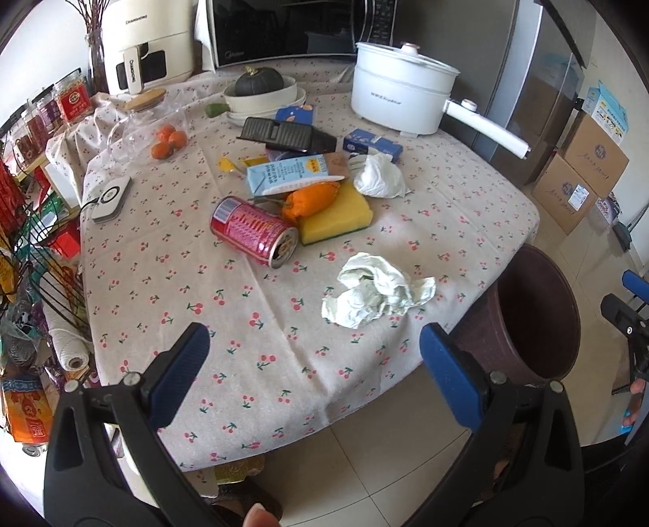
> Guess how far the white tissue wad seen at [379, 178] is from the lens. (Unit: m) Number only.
0.284
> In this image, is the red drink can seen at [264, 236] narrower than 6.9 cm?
Yes.
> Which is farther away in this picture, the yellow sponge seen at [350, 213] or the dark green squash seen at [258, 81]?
dark green squash
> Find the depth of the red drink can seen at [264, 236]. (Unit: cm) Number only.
23.0
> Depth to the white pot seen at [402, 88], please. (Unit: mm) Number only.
376
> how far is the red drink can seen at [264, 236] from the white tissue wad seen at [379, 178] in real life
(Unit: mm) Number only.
156
